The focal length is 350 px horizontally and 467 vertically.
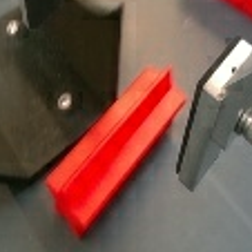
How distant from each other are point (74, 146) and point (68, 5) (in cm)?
7.4

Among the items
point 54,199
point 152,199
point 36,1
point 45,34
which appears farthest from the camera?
point 45,34

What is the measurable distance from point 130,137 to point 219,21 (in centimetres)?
14.4

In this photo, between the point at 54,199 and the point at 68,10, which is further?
the point at 68,10

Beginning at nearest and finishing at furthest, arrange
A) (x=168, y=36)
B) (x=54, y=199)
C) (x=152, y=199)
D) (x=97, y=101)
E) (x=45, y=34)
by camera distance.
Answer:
(x=54, y=199) < (x=152, y=199) < (x=97, y=101) < (x=45, y=34) < (x=168, y=36)

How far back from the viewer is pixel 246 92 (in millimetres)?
104

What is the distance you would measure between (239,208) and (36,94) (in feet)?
0.508

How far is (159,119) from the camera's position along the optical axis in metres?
0.237

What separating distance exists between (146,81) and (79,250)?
10.0cm

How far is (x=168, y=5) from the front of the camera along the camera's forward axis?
1.070 feet

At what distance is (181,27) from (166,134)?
3.57 inches

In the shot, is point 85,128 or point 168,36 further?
point 168,36

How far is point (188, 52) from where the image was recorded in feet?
0.985

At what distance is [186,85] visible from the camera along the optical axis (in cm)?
28.2

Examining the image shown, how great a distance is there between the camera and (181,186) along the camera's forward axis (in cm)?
24.0

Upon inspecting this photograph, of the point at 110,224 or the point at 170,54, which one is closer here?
the point at 110,224

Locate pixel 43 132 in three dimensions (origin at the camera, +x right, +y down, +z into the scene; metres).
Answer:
(-0.058, 0.004, 0.242)

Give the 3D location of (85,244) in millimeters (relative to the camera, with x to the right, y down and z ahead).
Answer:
(-25, 55, 214)

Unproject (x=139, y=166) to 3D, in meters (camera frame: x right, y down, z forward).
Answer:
(0.009, 0.021, 0.244)

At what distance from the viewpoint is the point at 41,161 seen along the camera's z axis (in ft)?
0.759

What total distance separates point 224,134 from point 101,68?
0.137 meters

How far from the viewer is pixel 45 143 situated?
0.238m

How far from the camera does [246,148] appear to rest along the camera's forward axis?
259 millimetres
